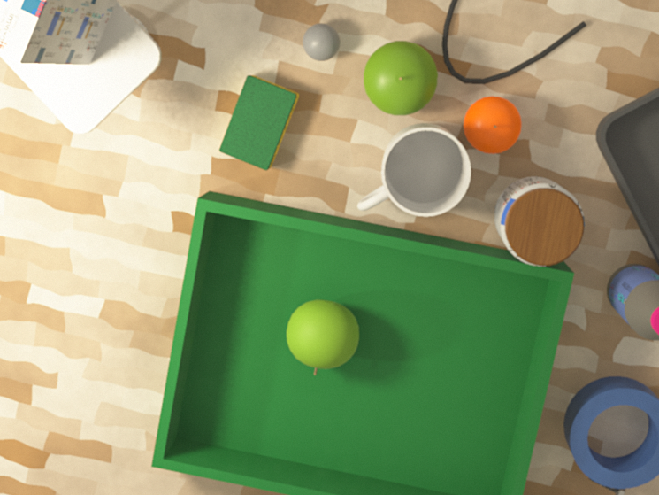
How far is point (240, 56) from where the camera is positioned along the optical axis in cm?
120.5

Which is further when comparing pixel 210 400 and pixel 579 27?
pixel 210 400

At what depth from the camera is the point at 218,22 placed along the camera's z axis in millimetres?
1200

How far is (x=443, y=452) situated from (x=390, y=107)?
1.310ft

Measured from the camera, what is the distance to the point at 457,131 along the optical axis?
47.34 inches

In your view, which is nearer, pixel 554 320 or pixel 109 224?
pixel 554 320

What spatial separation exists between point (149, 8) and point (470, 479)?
25.07 inches

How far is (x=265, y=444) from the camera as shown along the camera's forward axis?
126.8cm

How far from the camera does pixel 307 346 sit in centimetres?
116.9

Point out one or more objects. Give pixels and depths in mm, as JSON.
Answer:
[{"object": "ball", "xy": [321, 42], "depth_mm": 1157}, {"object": "mug", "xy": [422, 172], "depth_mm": 1208}, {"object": "jar", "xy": [539, 221], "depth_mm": 1110}]

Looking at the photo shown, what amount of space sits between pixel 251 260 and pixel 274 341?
9.5cm

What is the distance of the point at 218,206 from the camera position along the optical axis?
115.6cm

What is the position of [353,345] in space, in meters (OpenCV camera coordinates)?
(0.026, 0.105, 1.185)

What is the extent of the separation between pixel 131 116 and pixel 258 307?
0.255m

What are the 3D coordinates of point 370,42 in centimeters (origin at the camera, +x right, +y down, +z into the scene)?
(4.4, -22.1, 119.4)

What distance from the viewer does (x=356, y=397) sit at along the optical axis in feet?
4.110

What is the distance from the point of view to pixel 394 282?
4.034 ft
